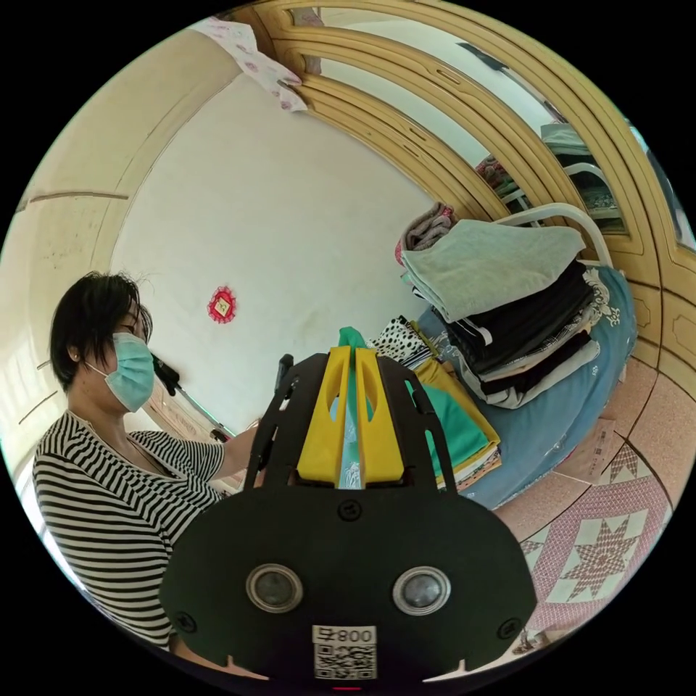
- What's the camera's distance to the point at <499, 227>? A rough figure will do.
- Its depth is about 0.6 m.
- Give the depth of the point at <420, 206> relative to the camera. A rough figure will do.
- About 1.6 m.
- The point at <254, 413> or the point at <344, 270>: which one is nearer the camera?
- Looks like the point at <344, 270>.
- Estimate the distance between the camera and the point at <255, 223>. A rough figure will do.
- The depth is 1.6 m.
- How much distance lies between the point at <254, 413> and the point at <499, 227>, point to point? A rough figure will do.
- They're about 2.9 m apart.
